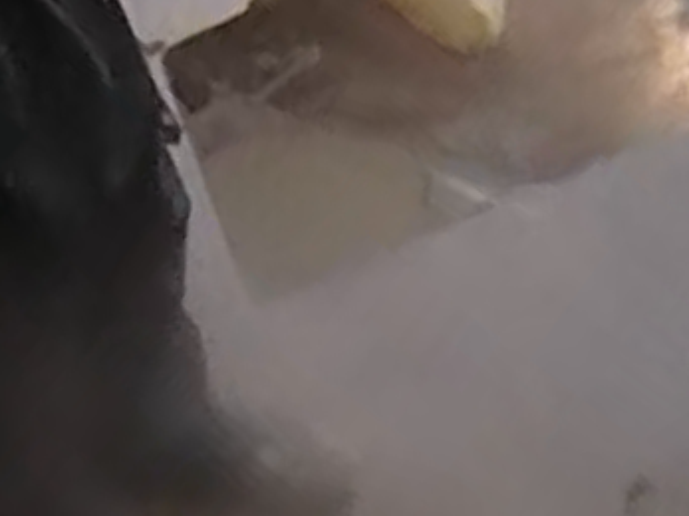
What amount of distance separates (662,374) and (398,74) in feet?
3.204

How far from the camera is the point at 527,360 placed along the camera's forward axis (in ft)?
4.256

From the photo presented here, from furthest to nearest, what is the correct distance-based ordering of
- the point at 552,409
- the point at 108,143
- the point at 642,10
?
the point at 552,409, the point at 108,143, the point at 642,10

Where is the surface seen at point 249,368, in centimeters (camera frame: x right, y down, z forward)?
(-9.3, 10.9, 133.6)

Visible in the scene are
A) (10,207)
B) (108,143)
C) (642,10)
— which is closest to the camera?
(642,10)

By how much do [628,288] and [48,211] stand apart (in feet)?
2.431

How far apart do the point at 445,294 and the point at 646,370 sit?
21.2 centimetres

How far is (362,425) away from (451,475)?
0.330ft

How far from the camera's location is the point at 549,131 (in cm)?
33.5

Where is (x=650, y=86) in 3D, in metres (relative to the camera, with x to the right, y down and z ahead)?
(0.076, -0.043, 0.327)

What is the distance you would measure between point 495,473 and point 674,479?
17.3 centimetres

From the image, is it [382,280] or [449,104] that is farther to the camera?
[382,280]

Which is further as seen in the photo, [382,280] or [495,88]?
[382,280]

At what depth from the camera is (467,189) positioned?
33.7 cm

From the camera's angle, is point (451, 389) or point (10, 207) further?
point (451, 389)

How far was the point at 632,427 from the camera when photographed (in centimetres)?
126.2

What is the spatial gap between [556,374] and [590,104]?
97.9 cm

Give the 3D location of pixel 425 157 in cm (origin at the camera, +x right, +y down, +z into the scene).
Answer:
(2.1, -2.6, 34.1)

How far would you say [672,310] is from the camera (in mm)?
1287

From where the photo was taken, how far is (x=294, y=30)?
0.358 metres

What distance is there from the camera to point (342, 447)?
1.310 metres

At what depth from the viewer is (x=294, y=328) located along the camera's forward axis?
133.5 cm

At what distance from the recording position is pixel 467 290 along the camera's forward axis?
1.317 meters
